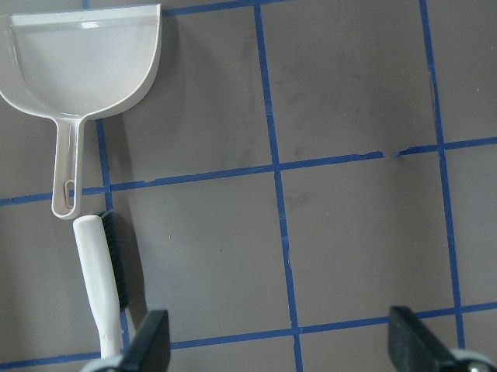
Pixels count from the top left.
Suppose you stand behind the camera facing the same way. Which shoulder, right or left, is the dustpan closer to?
left
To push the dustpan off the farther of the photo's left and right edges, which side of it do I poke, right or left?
left
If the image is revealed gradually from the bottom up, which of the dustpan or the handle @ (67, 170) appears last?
the dustpan
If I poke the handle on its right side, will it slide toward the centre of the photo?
no
